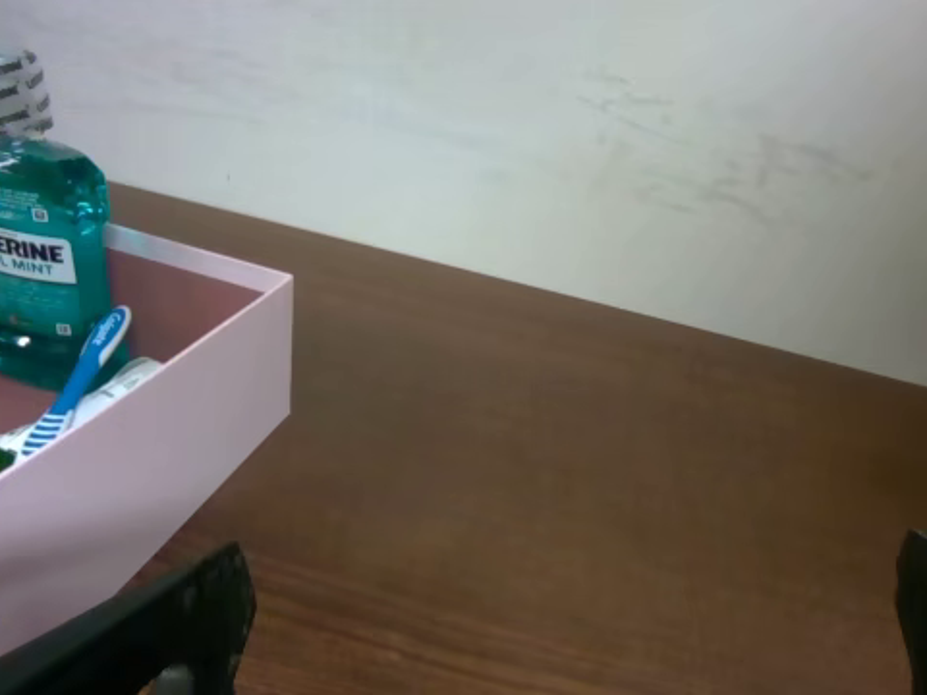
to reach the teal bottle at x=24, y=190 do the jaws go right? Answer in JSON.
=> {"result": false}
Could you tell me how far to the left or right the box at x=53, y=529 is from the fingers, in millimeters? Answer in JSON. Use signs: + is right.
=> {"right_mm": -174}
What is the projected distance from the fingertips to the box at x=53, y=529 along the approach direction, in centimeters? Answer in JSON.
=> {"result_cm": 9.6}
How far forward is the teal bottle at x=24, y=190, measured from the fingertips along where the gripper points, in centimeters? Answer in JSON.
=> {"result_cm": 22.3}
